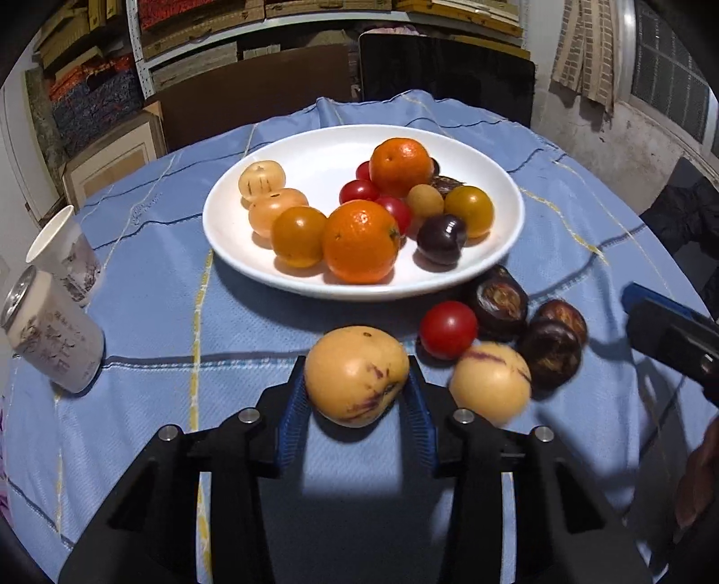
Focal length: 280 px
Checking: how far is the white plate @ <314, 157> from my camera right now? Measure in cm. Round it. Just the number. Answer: 27
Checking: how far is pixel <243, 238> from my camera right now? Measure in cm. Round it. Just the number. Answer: 19
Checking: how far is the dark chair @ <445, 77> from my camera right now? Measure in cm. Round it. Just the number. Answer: 89
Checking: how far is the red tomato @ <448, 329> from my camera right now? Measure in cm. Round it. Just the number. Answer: 13
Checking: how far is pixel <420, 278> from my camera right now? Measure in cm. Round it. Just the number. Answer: 16
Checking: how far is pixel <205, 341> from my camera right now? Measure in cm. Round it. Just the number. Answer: 15
